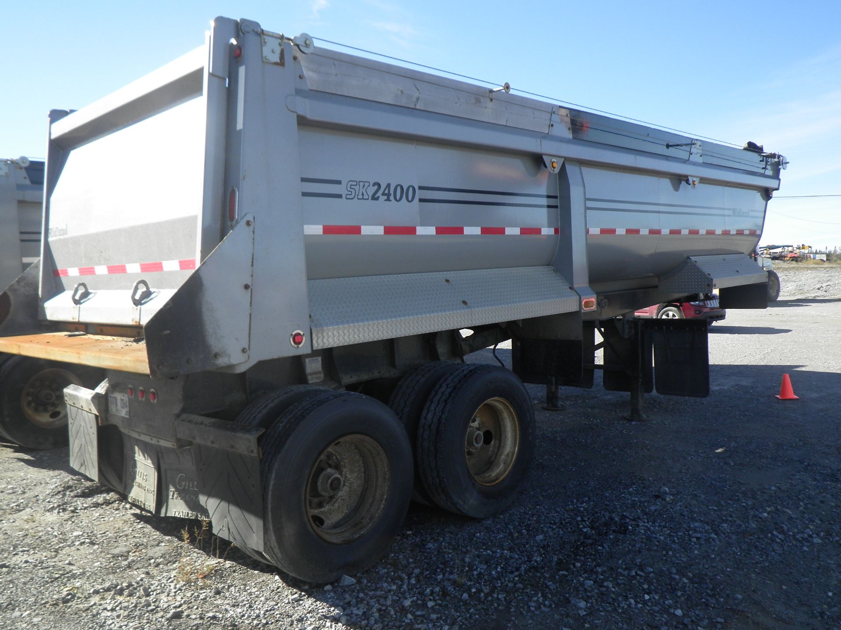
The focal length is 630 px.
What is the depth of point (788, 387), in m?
8.00
